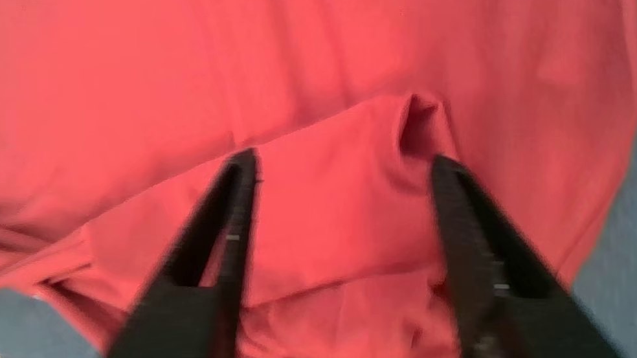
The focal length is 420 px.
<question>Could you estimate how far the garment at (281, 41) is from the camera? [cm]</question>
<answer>17.8 centimeters</answer>
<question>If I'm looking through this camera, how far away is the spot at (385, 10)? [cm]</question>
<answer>16.0 centimeters</answer>
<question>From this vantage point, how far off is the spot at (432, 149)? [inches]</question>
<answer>5.8 inches</answer>
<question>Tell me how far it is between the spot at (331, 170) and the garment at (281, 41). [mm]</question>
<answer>63 millimeters</answer>
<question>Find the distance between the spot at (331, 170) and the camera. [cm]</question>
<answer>15.7 centimeters</answer>
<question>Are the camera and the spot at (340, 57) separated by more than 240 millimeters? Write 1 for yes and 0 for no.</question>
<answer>0</answer>
